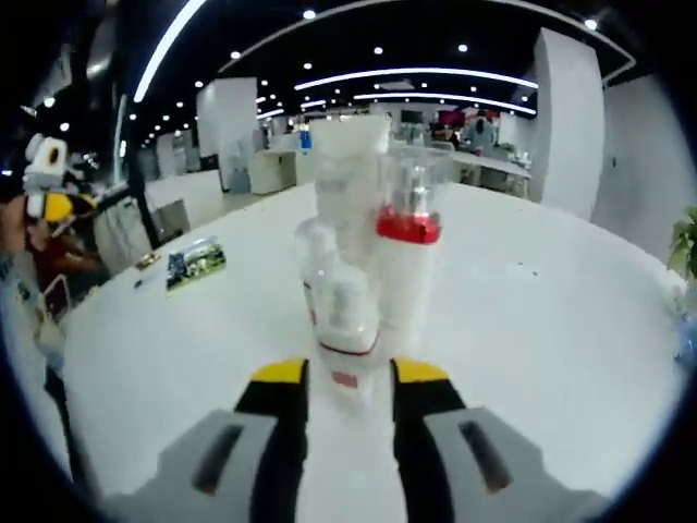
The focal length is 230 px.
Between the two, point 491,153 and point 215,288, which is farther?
point 491,153

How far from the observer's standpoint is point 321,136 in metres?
0.134

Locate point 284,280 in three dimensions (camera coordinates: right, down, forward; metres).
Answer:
(-0.086, 0.028, 0.292)

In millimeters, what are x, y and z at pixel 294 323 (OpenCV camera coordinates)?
(-58, 66, 228)

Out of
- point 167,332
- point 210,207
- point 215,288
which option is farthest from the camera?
point 210,207

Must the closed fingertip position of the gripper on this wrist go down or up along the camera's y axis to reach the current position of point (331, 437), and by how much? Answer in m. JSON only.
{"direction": "down", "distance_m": 0.071}

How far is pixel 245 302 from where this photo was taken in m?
0.257

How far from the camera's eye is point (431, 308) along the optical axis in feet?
0.775

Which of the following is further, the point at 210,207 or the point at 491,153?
the point at 491,153

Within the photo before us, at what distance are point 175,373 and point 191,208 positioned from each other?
191.8 cm

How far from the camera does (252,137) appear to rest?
10.803ft

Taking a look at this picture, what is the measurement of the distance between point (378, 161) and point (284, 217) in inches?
16.29

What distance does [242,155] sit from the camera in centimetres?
352.0

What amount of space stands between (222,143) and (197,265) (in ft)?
14.496

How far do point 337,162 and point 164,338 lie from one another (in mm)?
271

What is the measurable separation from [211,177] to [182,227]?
511mm

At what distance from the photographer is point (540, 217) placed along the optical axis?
498 mm

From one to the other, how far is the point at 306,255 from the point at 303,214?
396mm

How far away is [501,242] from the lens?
1.197 ft

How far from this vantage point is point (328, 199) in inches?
5.67

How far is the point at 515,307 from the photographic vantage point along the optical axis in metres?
0.220

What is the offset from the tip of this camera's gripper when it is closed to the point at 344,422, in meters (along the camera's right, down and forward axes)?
(-0.015, 0.064, 0.009)

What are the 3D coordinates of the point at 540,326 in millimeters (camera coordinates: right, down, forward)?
(221, 77, 188)

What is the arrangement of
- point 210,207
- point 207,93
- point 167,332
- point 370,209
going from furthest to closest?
1. point 207,93
2. point 210,207
3. point 167,332
4. point 370,209

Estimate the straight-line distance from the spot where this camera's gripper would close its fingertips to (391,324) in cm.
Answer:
3.2

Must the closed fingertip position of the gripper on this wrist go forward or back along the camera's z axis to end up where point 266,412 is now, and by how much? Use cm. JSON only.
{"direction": "back", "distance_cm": 6.5}

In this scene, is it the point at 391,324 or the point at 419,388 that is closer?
the point at 419,388
